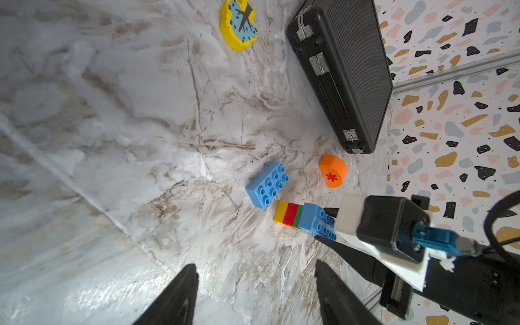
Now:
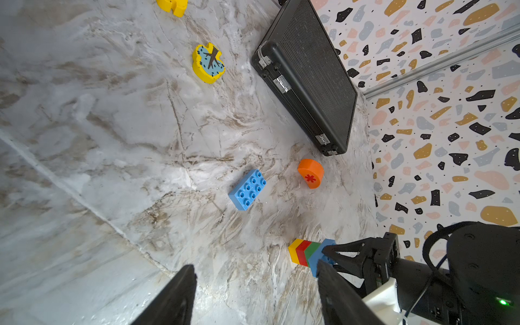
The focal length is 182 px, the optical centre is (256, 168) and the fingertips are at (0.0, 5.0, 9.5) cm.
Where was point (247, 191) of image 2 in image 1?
[268, 187]
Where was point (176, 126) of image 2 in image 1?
[194, 100]
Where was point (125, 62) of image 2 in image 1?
[137, 6]
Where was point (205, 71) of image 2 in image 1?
[235, 34]
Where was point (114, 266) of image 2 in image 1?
[111, 266]
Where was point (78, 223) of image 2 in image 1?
[67, 212]
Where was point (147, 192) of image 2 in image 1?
[155, 179]
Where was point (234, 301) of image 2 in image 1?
[241, 304]
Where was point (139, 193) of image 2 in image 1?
[145, 180]
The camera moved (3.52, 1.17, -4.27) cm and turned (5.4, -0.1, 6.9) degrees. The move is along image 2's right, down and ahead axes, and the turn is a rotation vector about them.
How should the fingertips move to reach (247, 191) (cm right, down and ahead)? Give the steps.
Match in image 1: (268, 187)
Lens distortion: small
Corrected for the turn = (268, 187) rotated by (-5.4, 0.1, -6.9) degrees = (272, 203)
Disparity in x = 272 - 247 = 25 px
Pixels from centre = 272 - 256 = 16 px
Depth = (focal length * move right - pixels from centre * move ahead) / disparity = (182 * 3.52 - 16 * (-4.27)) / 25 = (640.64 - (-68.32)) / 25 = 708.96 / 25 = 28.4 cm
Right of the camera ~ -1.5 cm
Down from the camera ~ 3.4 cm
From the fingertips = (right, down, depth) - fingertips = (-1.5, 3.4, 28.4) - (0.0, 5.0, 9.5) = (-1.5, -1.6, 18.9) cm
Between the fingers? no
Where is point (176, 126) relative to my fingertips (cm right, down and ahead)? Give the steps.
Match in image 1: (194, 100)
Lens distortion: small
Corrected for the turn = (194, 100) rotated by (-5.4, 0.1, -6.9) degrees = (190, 127)
Disparity in x = 190 - 176 = 14 px
Pixels from centre = 190 - 256 = -66 px
Depth = (focal length * move right - pixels from centre * move ahead) / disparity = (182 * 3.52 - (-66) * (-4.27)) / 14 = (640.64 - 281.82) / 14 = 358.82 / 14 = 25.6 cm
Right of the camera ~ -11.3 cm
Down from the camera ~ -5.6 cm
From the fingertips = (right, down, depth) - fingertips = (-11.3, -5.6, 25.6) - (0.0, 5.0, 9.5) = (-11.3, -10.6, 16.1) cm
Between the fingers? no
